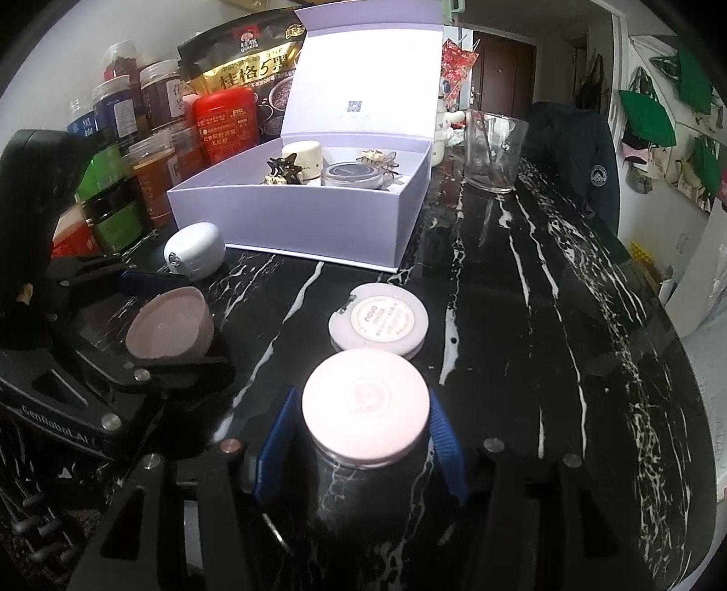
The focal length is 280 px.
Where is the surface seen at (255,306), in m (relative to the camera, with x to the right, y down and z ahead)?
(-0.070, 0.007, 0.174)

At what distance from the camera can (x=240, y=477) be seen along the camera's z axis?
2.40 inches

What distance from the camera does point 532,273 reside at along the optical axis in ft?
0.67

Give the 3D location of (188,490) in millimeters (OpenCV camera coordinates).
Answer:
(-52, 57, 56)

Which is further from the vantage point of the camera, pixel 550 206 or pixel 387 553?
pixel 550 206

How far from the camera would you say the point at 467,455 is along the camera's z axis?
71mm

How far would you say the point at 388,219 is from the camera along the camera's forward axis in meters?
0.17

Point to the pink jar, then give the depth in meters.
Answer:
(366, 412), 0.099 meters

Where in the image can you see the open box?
(317, 219)

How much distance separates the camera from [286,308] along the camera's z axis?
0.17 metres

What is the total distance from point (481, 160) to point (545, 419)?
12.94 inches

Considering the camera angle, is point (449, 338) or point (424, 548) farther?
point (449, 338)

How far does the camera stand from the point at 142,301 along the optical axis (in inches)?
7.17

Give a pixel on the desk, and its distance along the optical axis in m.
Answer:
(524,320), 0.164 m

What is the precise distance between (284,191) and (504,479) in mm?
197

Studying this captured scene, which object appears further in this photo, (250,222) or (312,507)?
(250,222)

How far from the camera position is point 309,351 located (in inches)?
5.82

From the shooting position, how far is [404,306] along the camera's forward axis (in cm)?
15.7

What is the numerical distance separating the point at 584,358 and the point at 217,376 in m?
0.21

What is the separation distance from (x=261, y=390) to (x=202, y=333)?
4.6cm
